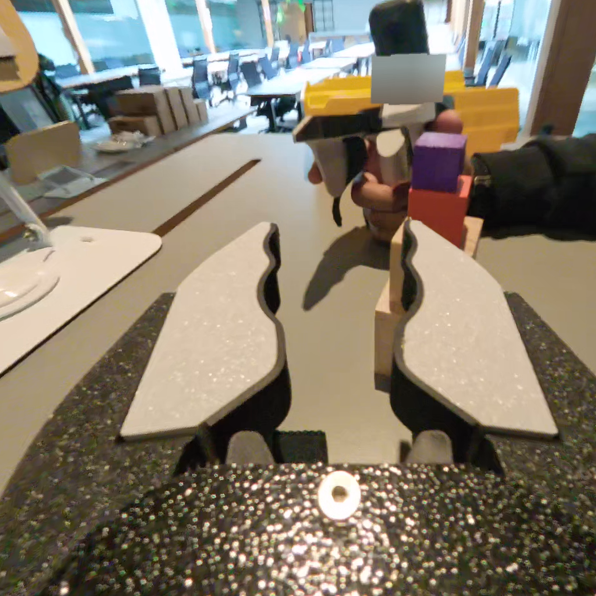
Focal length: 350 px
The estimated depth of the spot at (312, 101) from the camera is 56.9 centimeters.
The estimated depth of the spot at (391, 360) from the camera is 20.3 centimeters.
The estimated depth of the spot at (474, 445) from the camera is 6.3 centimeters.
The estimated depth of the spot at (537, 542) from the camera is 4.6 centimeters.
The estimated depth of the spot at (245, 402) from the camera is 7.1 centimeters.
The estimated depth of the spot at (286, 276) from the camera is 30.5 centimeters.
